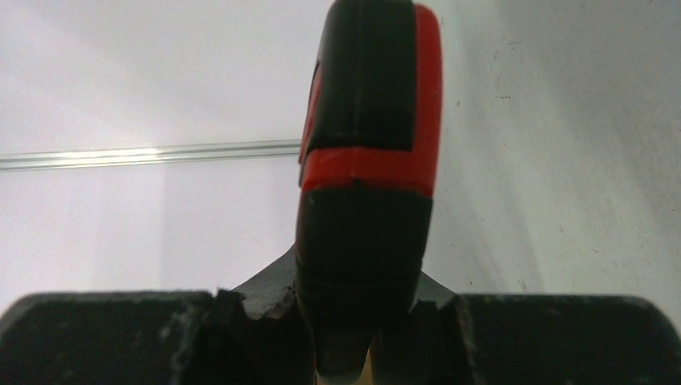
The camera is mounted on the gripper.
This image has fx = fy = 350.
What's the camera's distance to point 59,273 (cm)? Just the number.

73.5

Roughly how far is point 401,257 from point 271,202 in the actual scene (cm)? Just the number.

79.0

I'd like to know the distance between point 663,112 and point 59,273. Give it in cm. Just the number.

96.9

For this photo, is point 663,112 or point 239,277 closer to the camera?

point 663,112

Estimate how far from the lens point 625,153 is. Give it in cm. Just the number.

12.5

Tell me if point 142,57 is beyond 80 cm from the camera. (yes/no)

No.

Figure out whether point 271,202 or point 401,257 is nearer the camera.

point 401,257

